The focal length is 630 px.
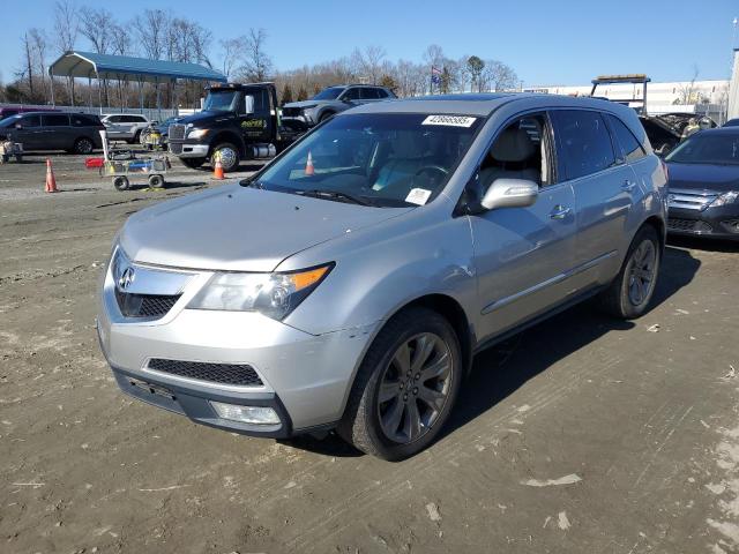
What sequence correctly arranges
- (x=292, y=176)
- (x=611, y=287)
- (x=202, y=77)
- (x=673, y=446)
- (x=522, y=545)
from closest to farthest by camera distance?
(x=522, y=545) < (x=673, y=446) < (x=292, y=176) < (x=611, y=287) < (x=202, y=77)

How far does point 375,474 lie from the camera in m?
3.11

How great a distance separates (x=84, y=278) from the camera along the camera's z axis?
6.40 m

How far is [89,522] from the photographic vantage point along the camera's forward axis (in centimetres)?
275

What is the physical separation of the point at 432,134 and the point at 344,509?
2254mm

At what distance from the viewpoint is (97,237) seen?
27.8 ft

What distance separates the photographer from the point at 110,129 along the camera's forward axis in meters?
33.1

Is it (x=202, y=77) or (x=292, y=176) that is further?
(x=202, y=77)

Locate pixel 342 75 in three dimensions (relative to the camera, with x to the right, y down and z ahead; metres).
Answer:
(-2.87, -21.32, 66.69)

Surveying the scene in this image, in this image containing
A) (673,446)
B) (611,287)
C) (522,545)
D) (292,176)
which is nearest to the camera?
(522,545)

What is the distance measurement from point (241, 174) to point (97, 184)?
3745 mm

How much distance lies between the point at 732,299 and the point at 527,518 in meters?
4.31

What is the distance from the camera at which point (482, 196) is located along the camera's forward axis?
3559mm

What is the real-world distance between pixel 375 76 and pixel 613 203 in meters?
59.1

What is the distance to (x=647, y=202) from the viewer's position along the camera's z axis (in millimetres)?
5148

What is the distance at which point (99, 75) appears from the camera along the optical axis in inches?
1612

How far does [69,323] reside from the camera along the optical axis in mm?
5086

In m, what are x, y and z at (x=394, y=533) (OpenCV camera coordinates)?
(0.11, 1.09, 2.68)

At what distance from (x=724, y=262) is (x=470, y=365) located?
5.38 metres

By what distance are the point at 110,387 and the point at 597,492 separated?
2.92 meters

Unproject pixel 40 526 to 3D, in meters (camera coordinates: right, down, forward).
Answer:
(-1.42, 1.08, 2.72)

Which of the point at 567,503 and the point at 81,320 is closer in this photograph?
the point at 567,503
